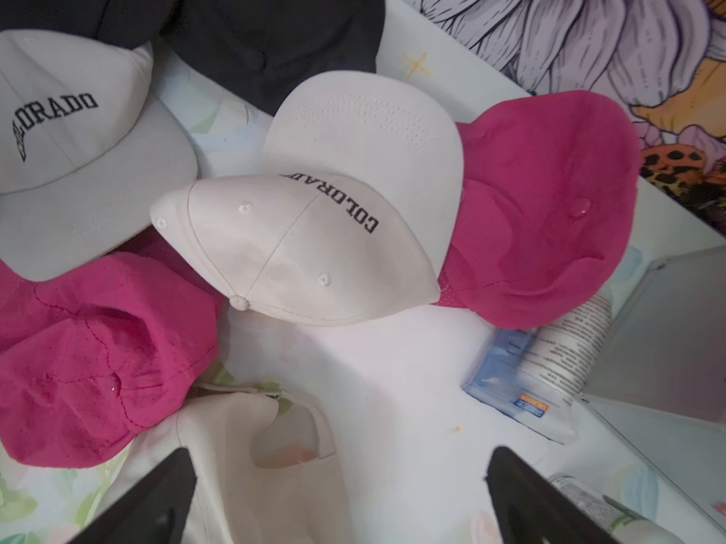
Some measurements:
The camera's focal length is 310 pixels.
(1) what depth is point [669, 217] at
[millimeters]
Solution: 324 mm
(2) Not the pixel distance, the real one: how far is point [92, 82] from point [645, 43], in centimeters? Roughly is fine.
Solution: 45 cm
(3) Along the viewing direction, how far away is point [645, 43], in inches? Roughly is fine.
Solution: 11 in
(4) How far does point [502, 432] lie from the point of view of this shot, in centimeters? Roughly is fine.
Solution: 28 cm
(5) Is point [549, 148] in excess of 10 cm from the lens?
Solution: yes
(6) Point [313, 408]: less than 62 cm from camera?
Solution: yes
